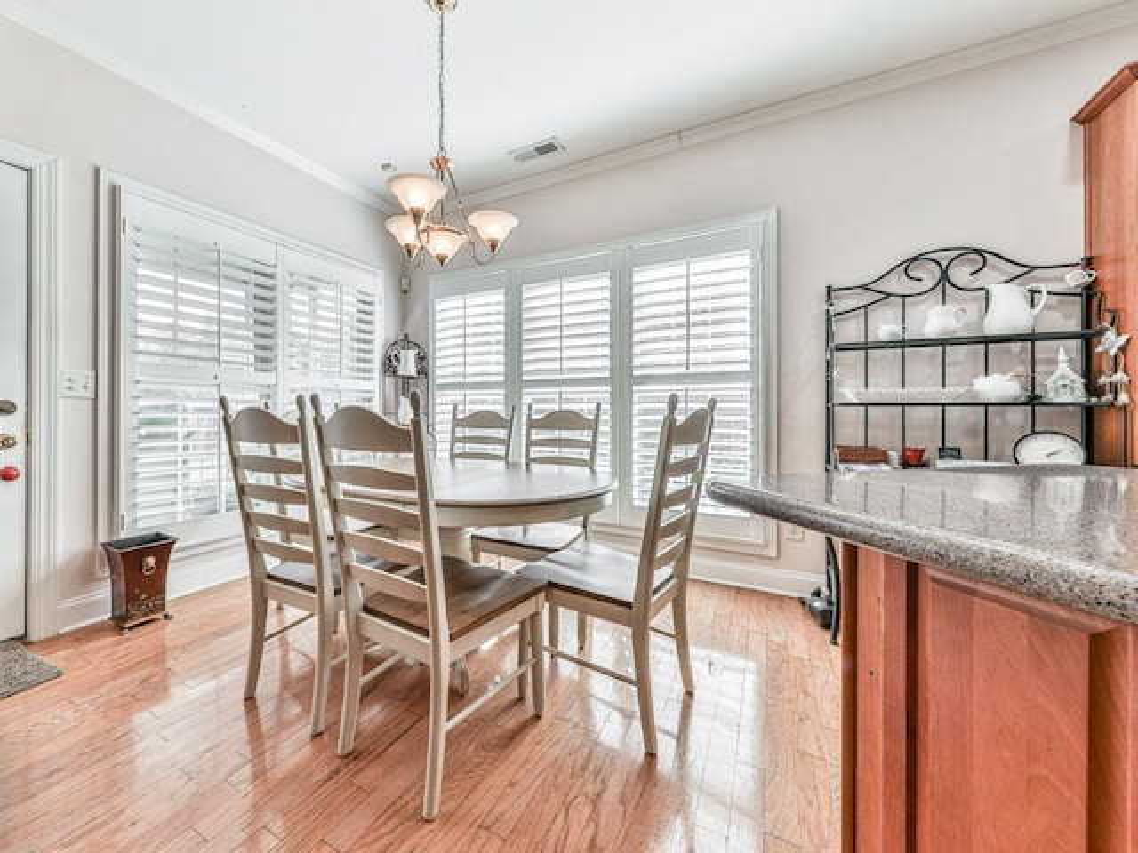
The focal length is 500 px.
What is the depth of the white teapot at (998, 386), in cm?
222.3
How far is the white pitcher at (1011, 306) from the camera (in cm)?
226.2
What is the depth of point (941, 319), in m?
2.380
